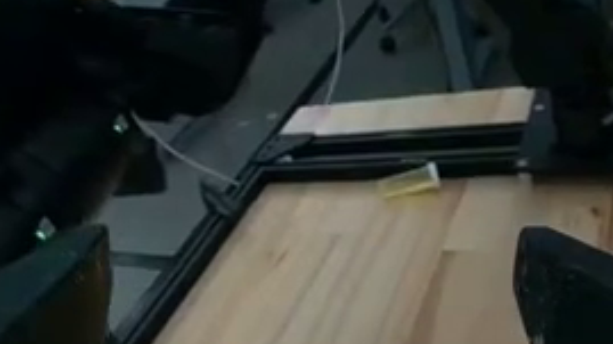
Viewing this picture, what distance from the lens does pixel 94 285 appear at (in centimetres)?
9.6

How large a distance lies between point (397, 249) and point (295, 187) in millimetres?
190

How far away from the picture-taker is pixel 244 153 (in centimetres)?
279.8

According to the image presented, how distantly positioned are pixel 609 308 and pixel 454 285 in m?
0.58

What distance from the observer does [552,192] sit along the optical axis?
720mm

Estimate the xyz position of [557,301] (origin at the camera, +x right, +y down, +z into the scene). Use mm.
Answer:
(32, 17, 99)

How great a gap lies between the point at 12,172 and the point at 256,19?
142 mm

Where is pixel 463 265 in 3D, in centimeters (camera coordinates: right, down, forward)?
(13.9, 8.2, 67.2)

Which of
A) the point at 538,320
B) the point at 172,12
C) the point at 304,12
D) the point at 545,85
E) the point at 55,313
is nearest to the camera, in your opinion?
the point at 55,313

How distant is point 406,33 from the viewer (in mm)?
3225

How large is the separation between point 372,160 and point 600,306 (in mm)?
755

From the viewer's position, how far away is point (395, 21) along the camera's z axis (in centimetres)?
338.4

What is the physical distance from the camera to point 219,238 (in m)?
0.82

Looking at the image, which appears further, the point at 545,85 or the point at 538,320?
the point at 545,85

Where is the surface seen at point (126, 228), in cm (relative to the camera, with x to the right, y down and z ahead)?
(-66.2, 20.7, 267.9)

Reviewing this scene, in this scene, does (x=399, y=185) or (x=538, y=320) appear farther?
(x=399, y=185)

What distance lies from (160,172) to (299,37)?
340.0 centimetres

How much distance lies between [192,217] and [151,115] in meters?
2.30

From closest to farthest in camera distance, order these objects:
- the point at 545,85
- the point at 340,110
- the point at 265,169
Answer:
1. the point at 545,85
2. the point at 265,169
3. the point at 340,110

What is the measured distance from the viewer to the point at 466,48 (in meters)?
2.60

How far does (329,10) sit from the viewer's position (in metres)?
3.82

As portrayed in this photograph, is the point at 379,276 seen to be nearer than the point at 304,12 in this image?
Yes

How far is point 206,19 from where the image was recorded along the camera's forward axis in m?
0.32
